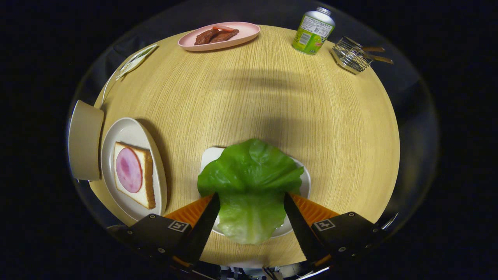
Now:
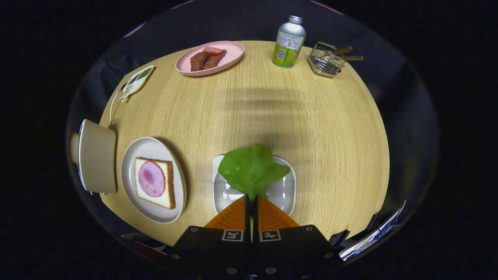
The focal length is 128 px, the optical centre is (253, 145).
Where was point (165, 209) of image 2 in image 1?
[144, 208]
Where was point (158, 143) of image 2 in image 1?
[138, 126]
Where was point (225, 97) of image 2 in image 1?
[231, 74]
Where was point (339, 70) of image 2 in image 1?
[363, 69]
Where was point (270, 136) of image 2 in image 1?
[285, 129]
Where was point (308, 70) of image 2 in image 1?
[331, 61]
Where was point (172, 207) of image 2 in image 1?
[150, 206]
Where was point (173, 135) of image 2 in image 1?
[158, 116]
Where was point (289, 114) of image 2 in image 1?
[310, 103]
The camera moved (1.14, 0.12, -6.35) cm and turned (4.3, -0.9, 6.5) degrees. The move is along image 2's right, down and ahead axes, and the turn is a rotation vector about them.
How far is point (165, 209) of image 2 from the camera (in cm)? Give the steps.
In image 1: (144, 208)
Lens distortion: too large to triangulate
Estimated depth ≈ 19.2 cm
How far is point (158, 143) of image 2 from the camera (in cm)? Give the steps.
In image 1: (138, 126)
Lens distortion: too large to triangulate
Estimated depth ≈ 20.6 cm
